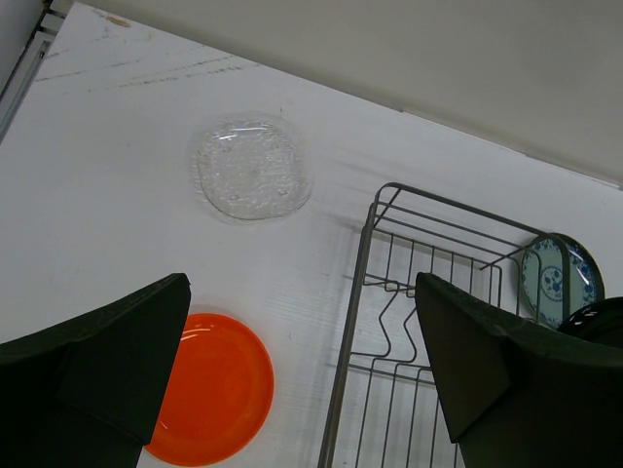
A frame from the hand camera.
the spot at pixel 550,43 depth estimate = 0.438 metres.
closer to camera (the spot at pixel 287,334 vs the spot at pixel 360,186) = The spot at pixel 287,334.
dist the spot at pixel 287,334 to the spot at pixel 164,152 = 0.268 metres.
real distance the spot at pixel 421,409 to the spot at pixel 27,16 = 0.704 metres.
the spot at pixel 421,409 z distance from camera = 0.465 metres.
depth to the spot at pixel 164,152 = 0.467 metres.
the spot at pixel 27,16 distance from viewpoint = 0.485 metres.
